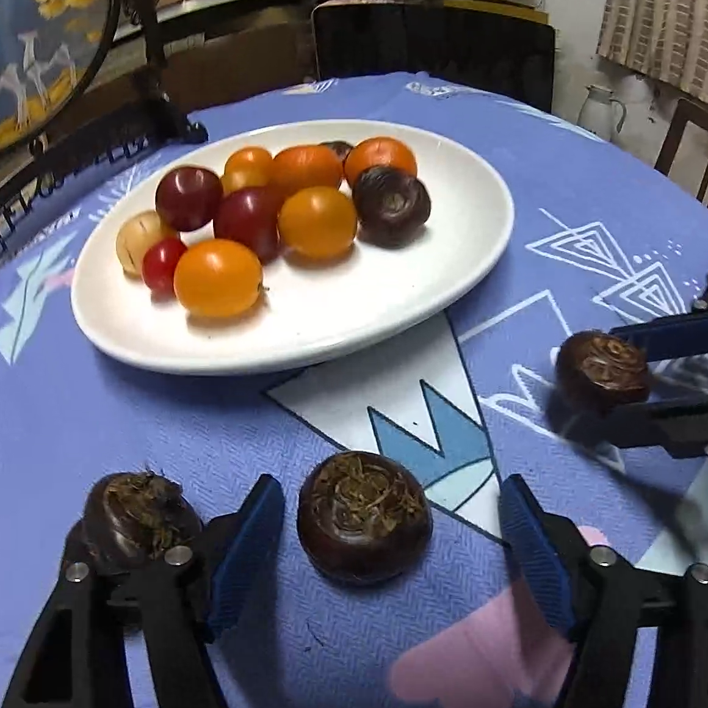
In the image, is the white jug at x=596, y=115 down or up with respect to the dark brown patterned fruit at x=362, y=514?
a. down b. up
b. up
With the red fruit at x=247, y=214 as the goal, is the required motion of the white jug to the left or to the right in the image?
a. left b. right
a. left
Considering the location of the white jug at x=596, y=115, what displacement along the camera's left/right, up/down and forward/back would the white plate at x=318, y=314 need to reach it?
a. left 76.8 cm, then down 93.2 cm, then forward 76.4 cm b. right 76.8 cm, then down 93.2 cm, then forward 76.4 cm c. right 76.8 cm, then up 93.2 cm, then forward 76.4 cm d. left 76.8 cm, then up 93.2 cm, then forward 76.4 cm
c. right 76.8 cm, then up 93.2 cm, then forward 76.4 cm
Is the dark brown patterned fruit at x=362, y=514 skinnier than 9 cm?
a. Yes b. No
a. Yes
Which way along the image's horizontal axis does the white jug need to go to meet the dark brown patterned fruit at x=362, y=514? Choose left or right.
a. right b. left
b. left
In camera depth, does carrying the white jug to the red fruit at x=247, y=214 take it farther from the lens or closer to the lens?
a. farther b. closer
b. closer
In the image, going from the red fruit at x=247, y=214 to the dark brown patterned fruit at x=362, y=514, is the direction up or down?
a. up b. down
b. down
